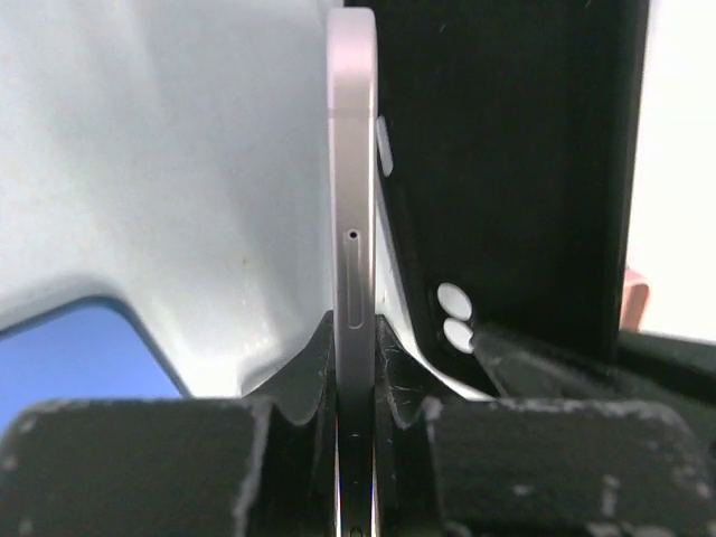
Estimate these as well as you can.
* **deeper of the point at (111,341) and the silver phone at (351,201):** the point at (111,341)
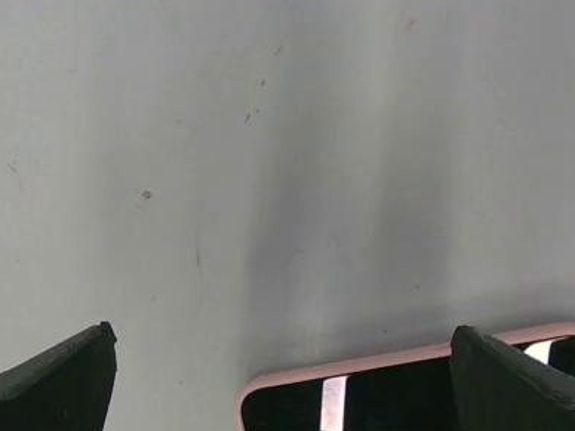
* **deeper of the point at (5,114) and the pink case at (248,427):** the point at (5,114)
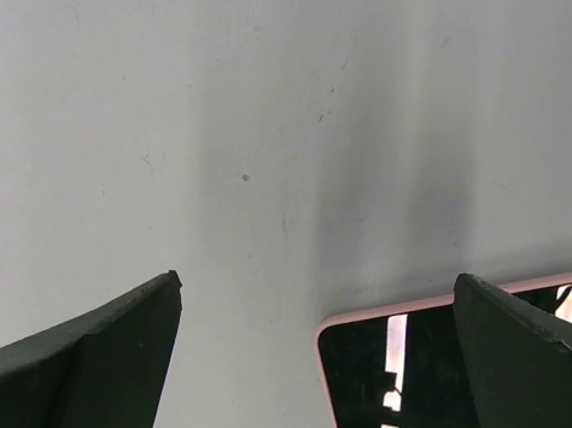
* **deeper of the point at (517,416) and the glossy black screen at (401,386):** the glossy black screen at (401,386)
